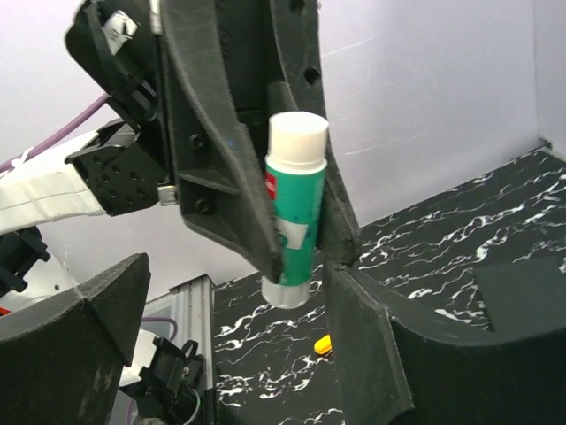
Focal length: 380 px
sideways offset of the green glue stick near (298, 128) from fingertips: right by 2.1 cm
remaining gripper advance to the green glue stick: 1.1 cm
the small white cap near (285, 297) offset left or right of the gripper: right by 2.0 cm
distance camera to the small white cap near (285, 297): 14.6 cm
